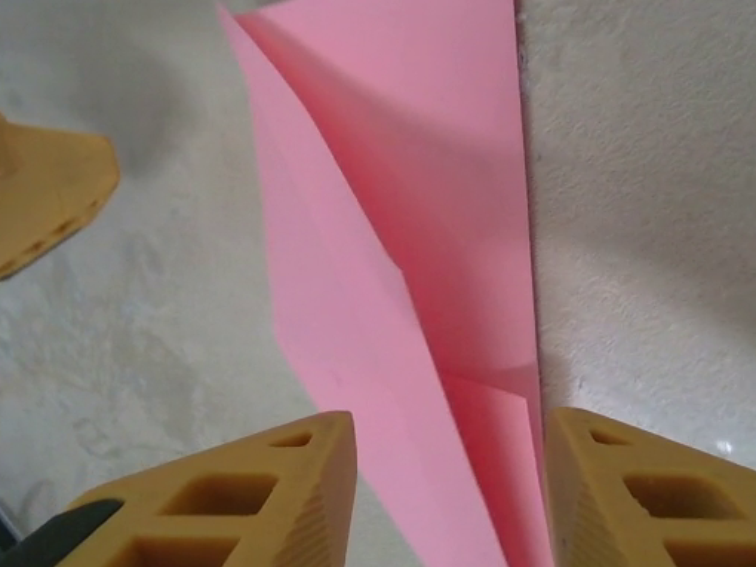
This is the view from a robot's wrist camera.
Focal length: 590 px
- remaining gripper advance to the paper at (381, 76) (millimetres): 82
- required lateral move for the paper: left
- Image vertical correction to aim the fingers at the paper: up
